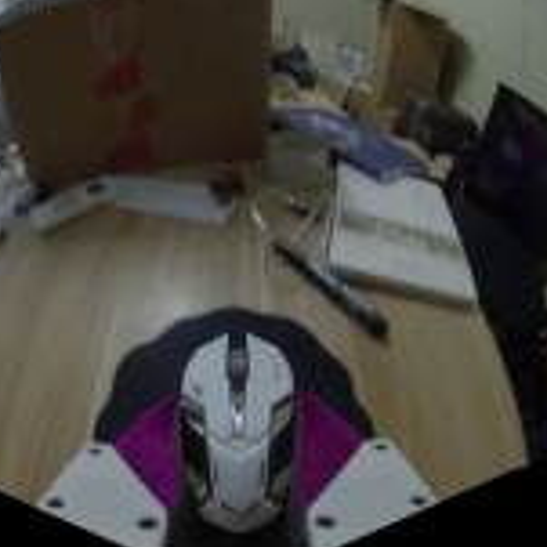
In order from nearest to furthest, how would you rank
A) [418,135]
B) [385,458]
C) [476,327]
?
1. [385,458]
2. [476,327]
3. [418,135]

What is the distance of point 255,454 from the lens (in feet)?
0.34

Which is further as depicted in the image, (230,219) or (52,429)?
(230,219)

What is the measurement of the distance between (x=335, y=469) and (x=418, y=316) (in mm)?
239

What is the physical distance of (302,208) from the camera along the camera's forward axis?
0.39 meters

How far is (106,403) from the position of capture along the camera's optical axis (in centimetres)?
20.1

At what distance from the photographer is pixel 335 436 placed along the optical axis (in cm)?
10.2

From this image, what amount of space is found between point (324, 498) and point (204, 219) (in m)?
0.34

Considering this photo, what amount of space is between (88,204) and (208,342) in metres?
0.27

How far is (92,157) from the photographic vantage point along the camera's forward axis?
1.354 ft

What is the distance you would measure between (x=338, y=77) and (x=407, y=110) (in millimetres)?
1337

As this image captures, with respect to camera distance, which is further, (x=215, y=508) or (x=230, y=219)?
(x=230, y=219)

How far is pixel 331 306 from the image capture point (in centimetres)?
29.0

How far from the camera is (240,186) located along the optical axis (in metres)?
0.41

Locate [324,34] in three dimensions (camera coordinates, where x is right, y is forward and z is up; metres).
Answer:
(0.646, 2.647, 2.554)

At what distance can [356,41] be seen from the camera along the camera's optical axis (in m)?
2.68

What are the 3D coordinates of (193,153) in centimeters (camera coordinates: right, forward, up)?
(-12.0, 45.7, 18.7)

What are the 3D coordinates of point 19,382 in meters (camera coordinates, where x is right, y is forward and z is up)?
(-0.218, 0.198, -0.097)

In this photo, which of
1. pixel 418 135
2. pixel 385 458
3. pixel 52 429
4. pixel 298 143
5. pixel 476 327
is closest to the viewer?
pixel 385 458

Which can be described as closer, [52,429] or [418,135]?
[52,429]

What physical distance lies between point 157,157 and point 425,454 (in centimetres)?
50.5

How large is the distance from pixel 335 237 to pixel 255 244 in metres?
0.09

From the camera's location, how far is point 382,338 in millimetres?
267
